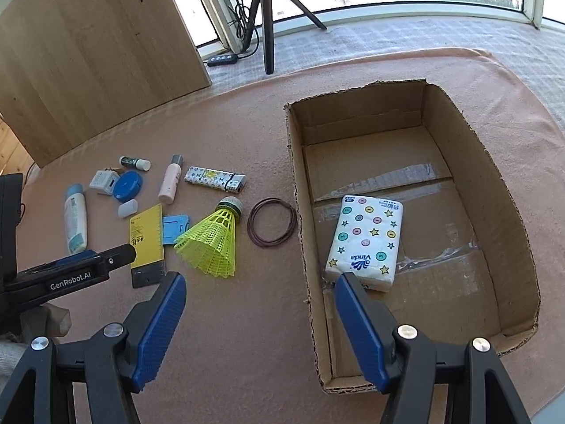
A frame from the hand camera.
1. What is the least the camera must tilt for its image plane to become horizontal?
33°
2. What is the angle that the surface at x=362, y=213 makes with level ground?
5°
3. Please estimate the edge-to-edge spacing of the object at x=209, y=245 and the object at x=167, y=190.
3.1 inches
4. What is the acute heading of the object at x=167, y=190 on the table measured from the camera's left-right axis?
87°
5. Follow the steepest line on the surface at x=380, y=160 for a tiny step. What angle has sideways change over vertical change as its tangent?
89°
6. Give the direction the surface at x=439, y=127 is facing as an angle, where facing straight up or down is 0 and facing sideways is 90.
83°
